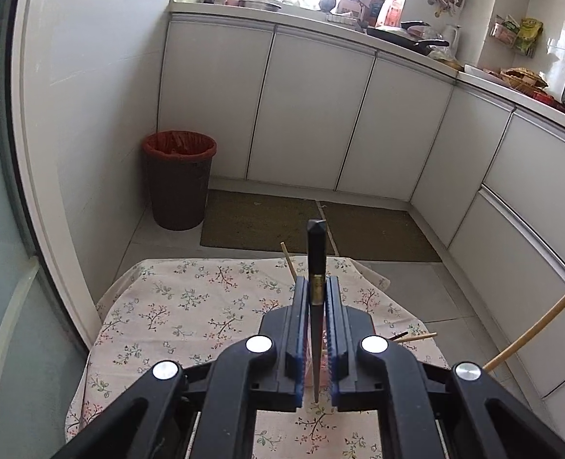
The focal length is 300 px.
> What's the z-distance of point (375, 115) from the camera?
About 114.2 centimeters.
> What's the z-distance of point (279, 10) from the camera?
About 121.1 centimeters.
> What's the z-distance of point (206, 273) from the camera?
About 56.6 centimeters.
